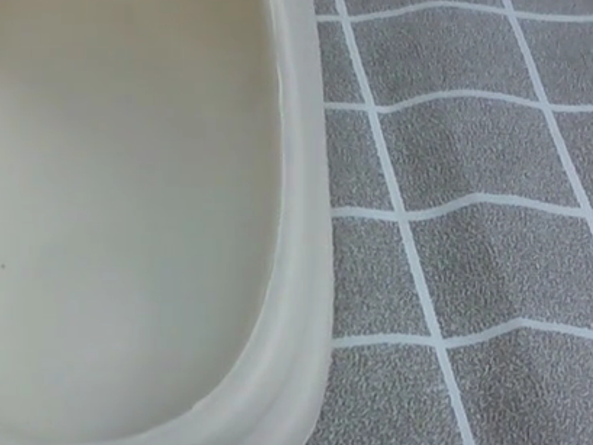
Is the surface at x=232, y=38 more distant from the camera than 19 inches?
no
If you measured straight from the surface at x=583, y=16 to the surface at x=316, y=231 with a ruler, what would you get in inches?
5.9
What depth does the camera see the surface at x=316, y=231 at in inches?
10.1
